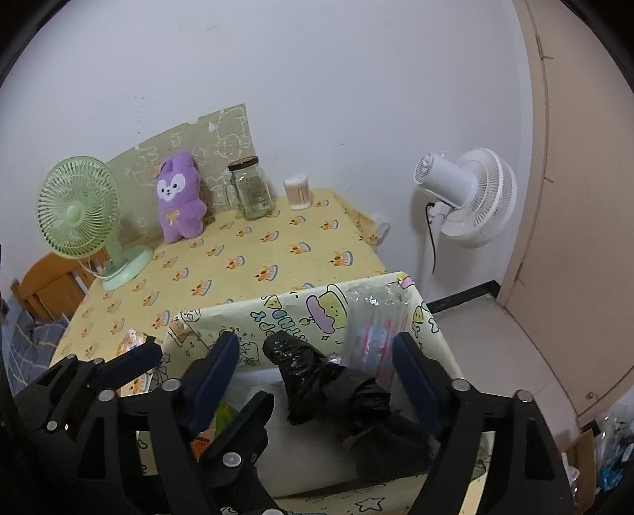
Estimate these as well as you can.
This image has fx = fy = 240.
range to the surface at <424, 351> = 5in
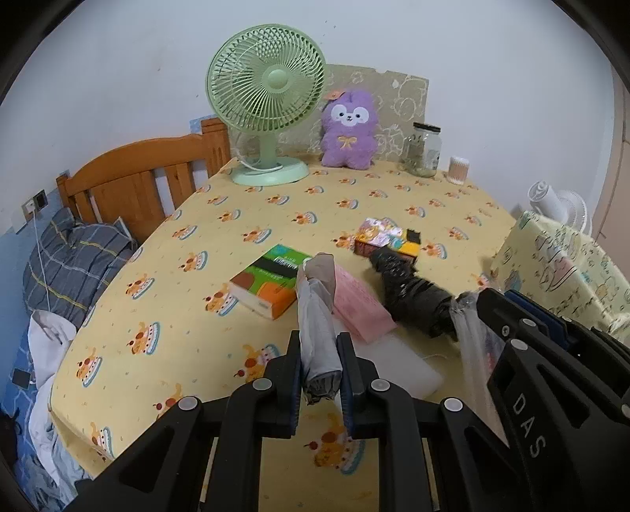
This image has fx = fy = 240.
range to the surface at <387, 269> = 8in
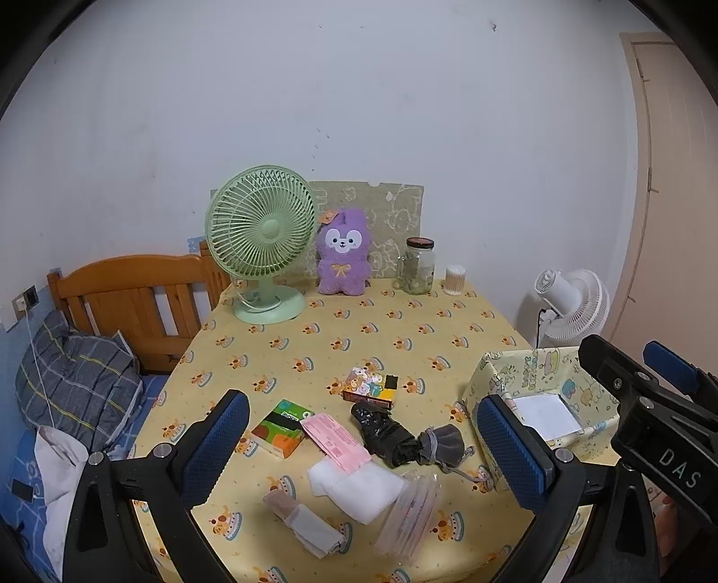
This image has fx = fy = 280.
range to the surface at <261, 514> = 9in
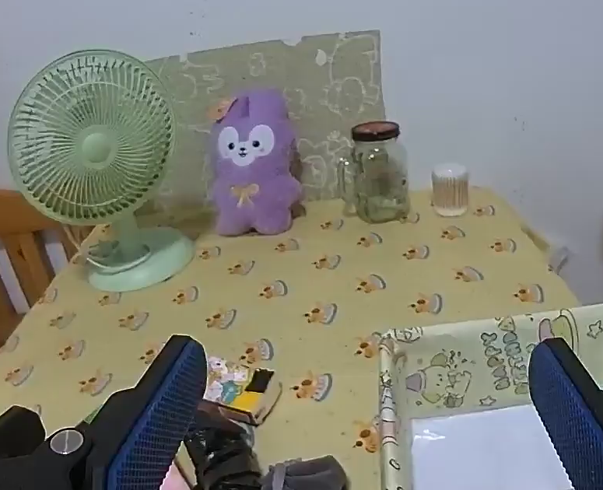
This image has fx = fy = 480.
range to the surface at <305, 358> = 18in
